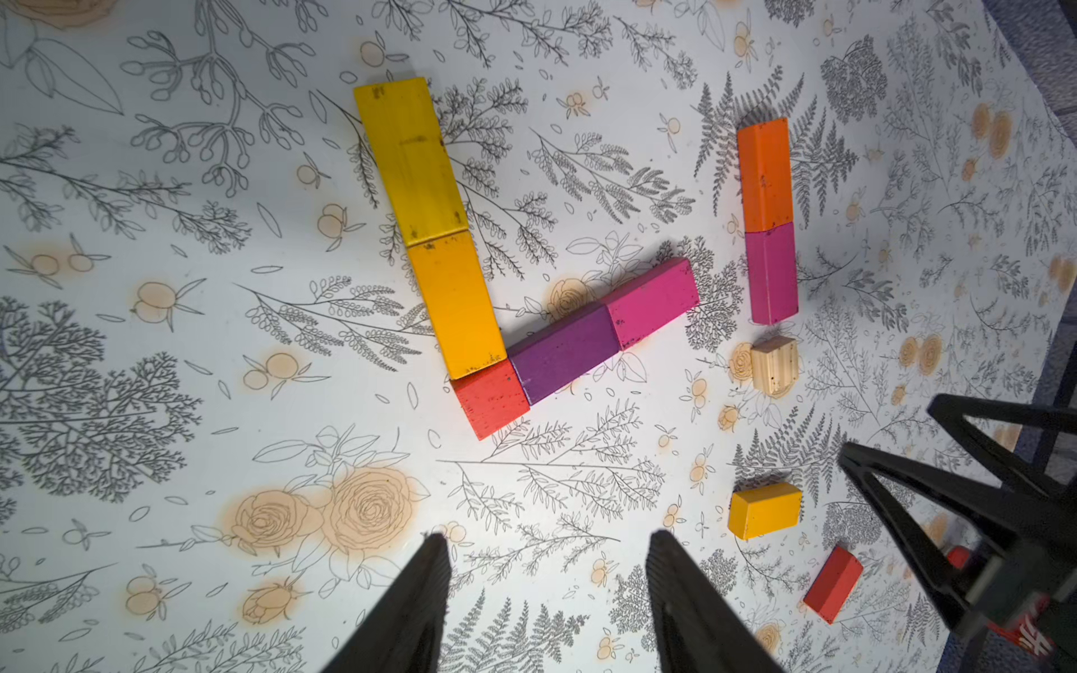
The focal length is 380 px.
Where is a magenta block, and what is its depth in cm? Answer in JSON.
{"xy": [772, 246], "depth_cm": 24.7}
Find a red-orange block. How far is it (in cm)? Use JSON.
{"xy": [491, 396], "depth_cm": 18.8}
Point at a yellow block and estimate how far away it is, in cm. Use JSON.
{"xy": [398, 115], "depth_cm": 15.4}
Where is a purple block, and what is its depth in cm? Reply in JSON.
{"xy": [578, 342], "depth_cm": 20.3}
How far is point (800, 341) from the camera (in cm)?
29.5
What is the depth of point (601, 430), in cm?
23.6
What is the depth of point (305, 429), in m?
0.17
